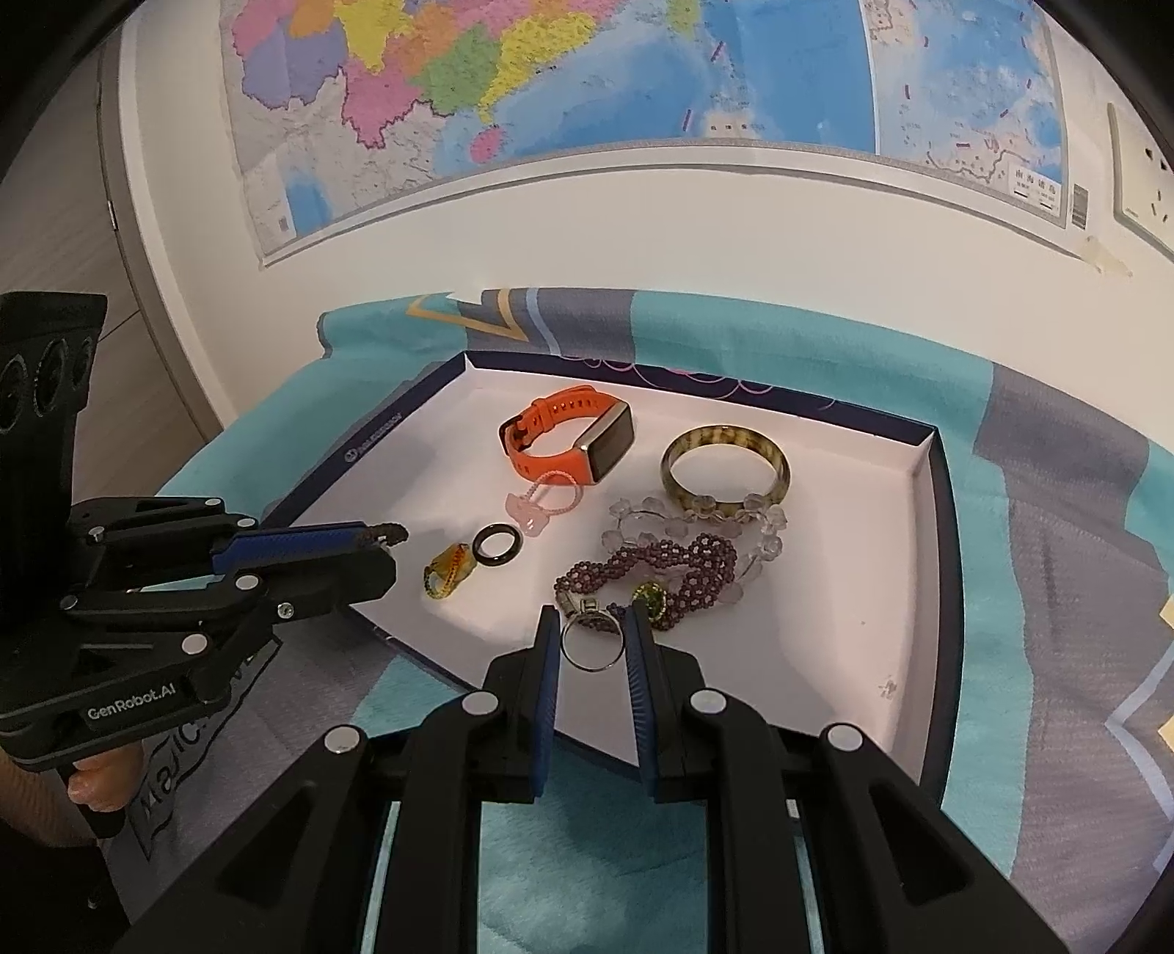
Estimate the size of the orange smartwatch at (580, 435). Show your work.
Actual size ≈ 6.3 cm
Opposite edges: (511, 461), (631, 417)
Apparent size = sqrt((631 - 511)^2 + (461 - 417)^2) = 128 px
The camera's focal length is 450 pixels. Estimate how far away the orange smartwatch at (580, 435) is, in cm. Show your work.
Depth = focal length * actual size / apparent size = 450 * 6.3 / 128 = 22.1 cm
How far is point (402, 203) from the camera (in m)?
0.331
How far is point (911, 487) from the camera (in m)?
0.185
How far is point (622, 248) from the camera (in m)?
0.284
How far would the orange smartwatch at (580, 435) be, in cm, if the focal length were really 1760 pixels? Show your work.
Depth = focal length * actual size / apparent size = 1760 * 6.3 / 128 = 86.6 cm
